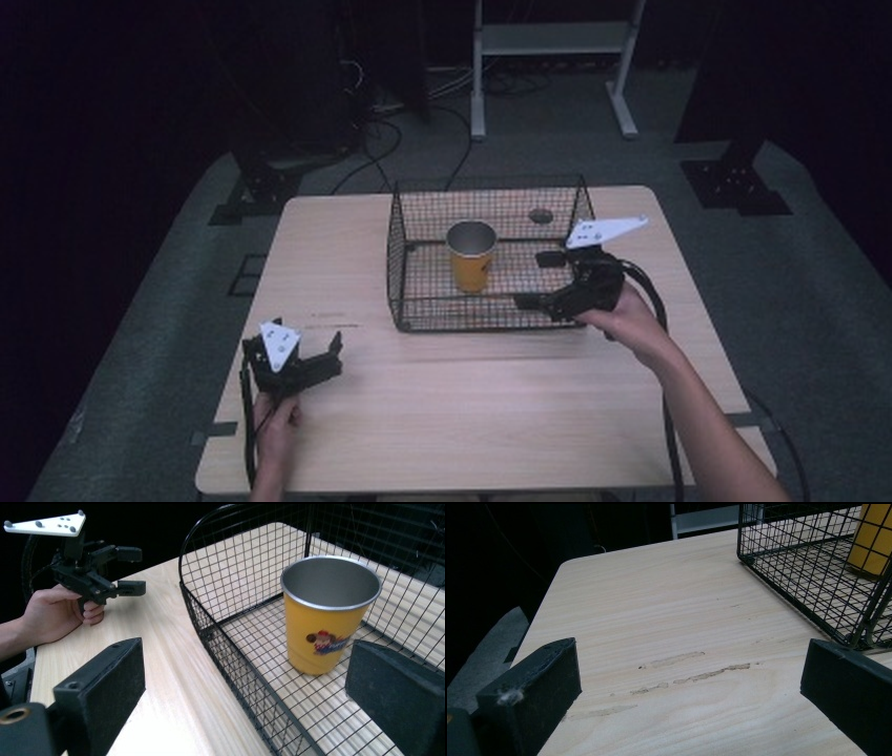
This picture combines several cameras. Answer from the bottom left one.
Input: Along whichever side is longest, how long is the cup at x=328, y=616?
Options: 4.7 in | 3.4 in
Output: 4.7 in
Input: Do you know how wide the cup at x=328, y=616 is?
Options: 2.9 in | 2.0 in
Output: 2.9 in
